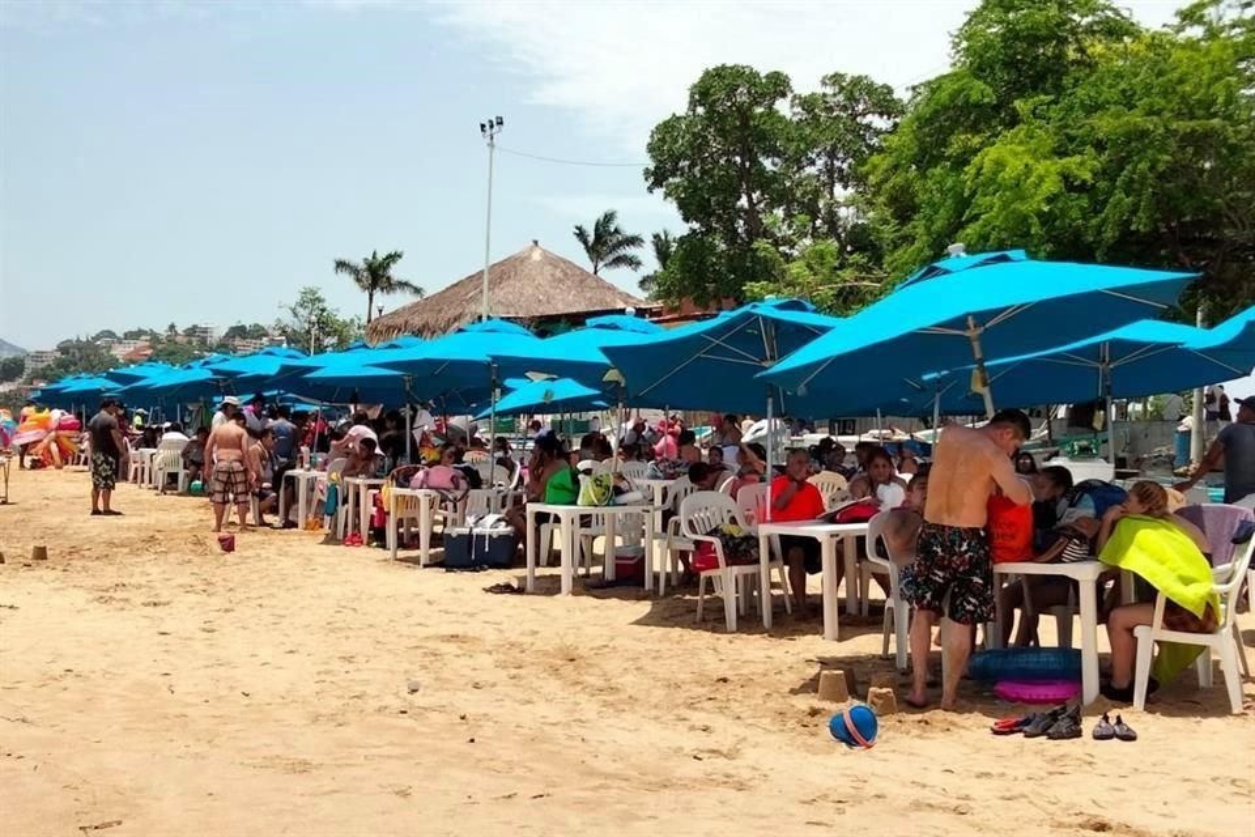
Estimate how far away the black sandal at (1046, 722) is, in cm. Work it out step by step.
Endpoints: (1024, 736), (1066, 706)
Real size ≈ 22.9 cm
Size in pixels = √((1066 − 1024)² + (736 − 706)²) = 52 px
Focal length ≈ 1280 px
Distance = focal length × real size / size in pixels = 1280 × 22.9 / 52 = 563.7 cm
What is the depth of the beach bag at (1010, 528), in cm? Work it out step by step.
Endpoints: (1000, 493), (1000, 563)
Real size ≈ 33.2 cm
Size in pixels = 563 − 493 = 70 px
Distance = focal length × real size / size in pixels = 1280 × 33.2 / 70 = 607.1 cm
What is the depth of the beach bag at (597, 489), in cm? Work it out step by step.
Endpoints: (579, 490), (613, 490)
Real size ≈ 28.0 cm
Size in pixels = 613 − 579 = 34 px
Distance = focal length × real size / size in pixels = 1280 × 28.0 / 34 = 1054.1 cm
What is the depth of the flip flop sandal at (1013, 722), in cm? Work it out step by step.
Endpoints: (990, 729), (1034, 720)
Real size ≈ 19.9 cm
Size in pixels = √((1034 − 990)² + (729 − 720)²) = 45 px
Distance = focal length × real size / size in pixels = 1280 × 19.9 / 45 = 566.0 cm
